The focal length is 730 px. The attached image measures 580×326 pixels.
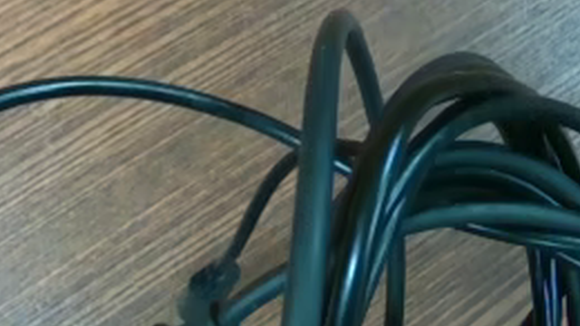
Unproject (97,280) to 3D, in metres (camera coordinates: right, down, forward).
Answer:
(-0.054, 0.033, 0.206)

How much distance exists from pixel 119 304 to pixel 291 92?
79 mm

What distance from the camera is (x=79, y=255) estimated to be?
206 mm

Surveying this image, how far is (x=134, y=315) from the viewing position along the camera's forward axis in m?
0.205

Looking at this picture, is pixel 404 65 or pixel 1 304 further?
pixel 404 65

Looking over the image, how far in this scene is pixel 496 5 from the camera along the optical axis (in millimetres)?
233

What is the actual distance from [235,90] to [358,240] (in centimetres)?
12.9

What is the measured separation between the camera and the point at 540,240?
127mm

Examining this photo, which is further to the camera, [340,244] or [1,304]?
[1,304]

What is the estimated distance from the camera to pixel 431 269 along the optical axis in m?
0.217

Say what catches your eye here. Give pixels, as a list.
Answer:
- cables [494, 211]

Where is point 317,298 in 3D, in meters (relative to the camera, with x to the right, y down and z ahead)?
(0.003, 0.016, 0.086)

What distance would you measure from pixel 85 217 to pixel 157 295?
30mm

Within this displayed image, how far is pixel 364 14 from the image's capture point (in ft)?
0.745

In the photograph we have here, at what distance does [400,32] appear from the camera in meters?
0.227

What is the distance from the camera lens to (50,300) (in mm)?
203

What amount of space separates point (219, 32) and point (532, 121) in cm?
11.7
